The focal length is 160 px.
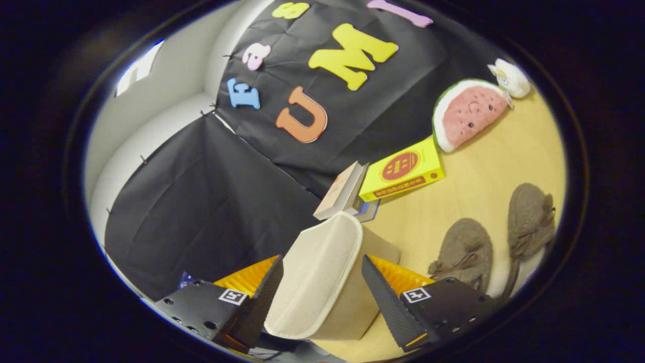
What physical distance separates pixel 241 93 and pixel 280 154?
2.189ft

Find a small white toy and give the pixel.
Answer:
(511, 77)

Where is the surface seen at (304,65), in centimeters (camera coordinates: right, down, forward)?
(-11.8, -71.2, 61.6)

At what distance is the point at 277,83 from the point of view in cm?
75.7

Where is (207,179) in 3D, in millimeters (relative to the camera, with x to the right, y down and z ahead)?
(-872, -40, 951)

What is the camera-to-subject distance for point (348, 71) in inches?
22.26

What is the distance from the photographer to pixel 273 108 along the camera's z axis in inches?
35.41

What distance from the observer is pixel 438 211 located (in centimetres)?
27.9

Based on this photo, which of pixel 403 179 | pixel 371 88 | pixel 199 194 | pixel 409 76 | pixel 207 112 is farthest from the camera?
pixel 207 112

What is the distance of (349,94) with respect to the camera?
2.154 ft

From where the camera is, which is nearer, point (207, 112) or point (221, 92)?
point (221, 92)

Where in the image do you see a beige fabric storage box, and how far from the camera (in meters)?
(377,252), 0.221 meters

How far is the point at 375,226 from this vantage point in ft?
1.43

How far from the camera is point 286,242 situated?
0.98 meters

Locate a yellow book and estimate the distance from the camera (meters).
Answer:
[403,174], 0.411 meters

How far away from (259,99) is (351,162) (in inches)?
31.48

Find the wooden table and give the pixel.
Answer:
(504, 162)

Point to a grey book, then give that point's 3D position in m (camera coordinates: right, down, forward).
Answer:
(342, 194), at (0.053, 0.038, 0.550)

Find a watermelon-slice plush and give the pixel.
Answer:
(468, 113)

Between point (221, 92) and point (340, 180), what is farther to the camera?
point (221, 92)

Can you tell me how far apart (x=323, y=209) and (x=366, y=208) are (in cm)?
16.0

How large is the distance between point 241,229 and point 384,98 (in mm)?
1176

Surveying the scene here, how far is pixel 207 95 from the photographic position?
1153 millimetres
